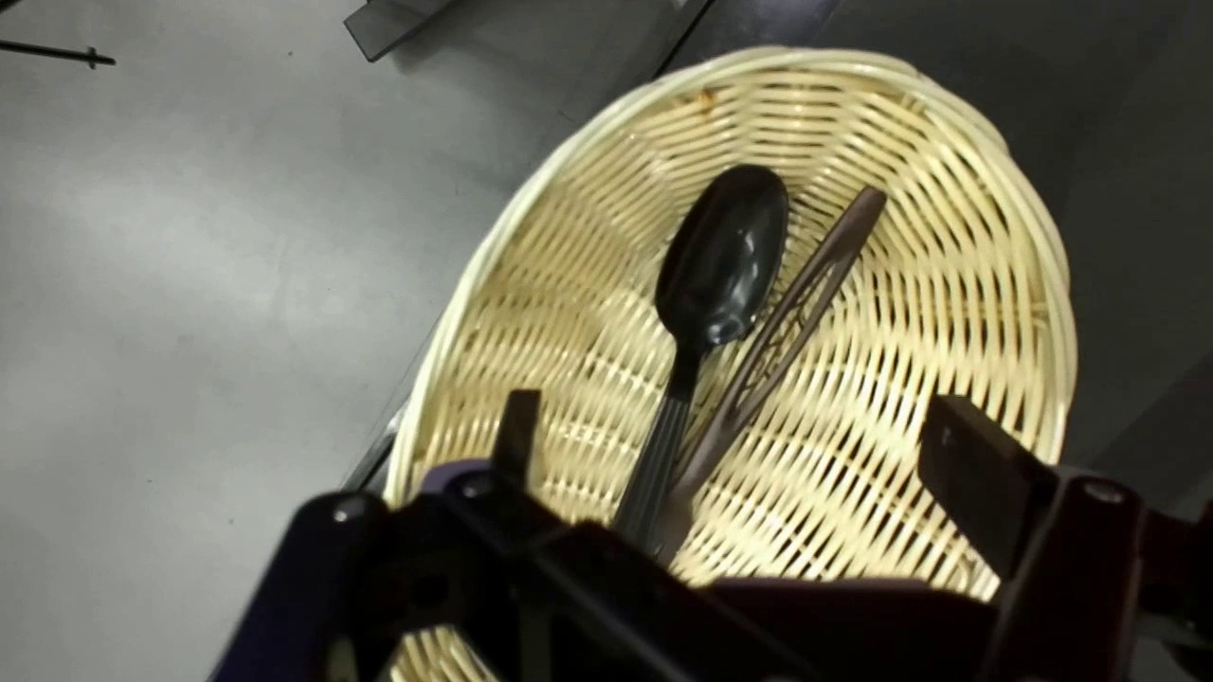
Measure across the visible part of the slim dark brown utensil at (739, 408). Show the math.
Real size ≈ 12.2 cm
Edge pixels: (660, 536), (875, 189)
Size in pixels = √((875 − 660)² + (536 − 189)²) = 408 px
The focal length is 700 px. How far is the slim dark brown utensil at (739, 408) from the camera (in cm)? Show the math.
Depth = focal length × real size ÷ size in pixels = 700 × 12.2 ÷ 408 = 20.9 cm
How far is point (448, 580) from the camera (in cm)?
11.3
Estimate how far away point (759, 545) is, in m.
0.23
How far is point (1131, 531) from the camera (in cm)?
10.3
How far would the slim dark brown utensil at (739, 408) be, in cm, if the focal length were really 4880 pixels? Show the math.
Depth = focal length × real size ÷ size in pixels = 4880 × 12.2 ÷ 408 = 145.9 cm
